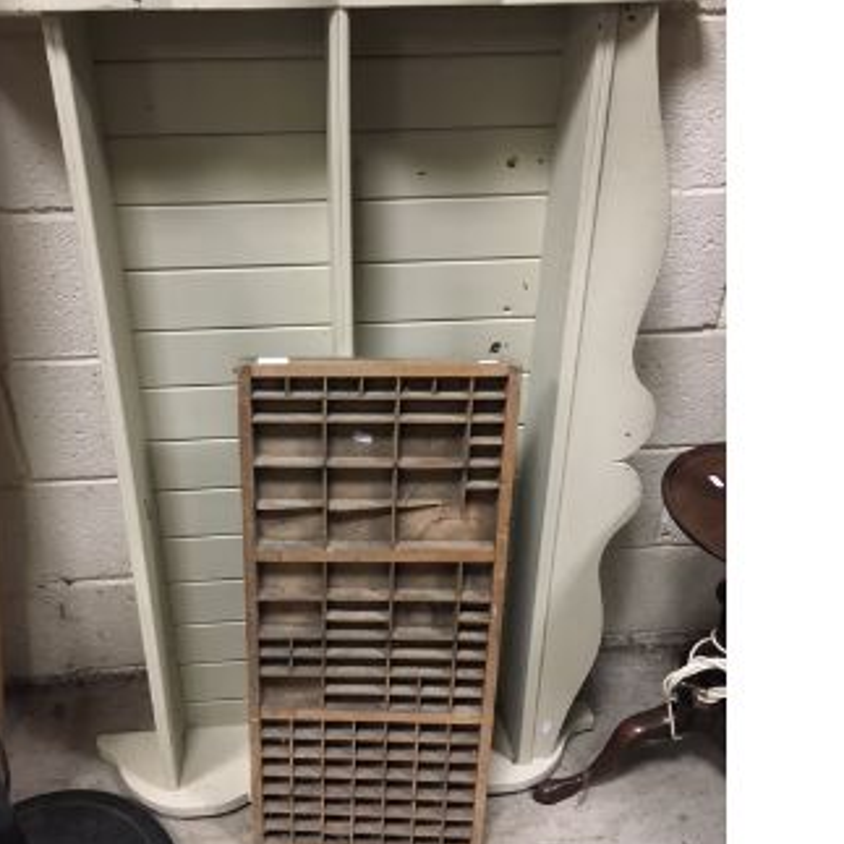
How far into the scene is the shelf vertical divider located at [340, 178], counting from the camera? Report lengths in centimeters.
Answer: Looks like 171 cm.
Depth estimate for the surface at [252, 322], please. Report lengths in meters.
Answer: The surface at [252, 322] sits about 1.94 m away.
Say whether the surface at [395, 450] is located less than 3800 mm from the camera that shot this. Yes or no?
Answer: Yes.
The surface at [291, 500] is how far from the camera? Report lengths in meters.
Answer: Maybe 1.79 m.
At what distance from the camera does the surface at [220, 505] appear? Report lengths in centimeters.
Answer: Depth: 207 cm.
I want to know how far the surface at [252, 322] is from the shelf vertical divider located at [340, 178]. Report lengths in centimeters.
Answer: Around 34 cm, point to point.
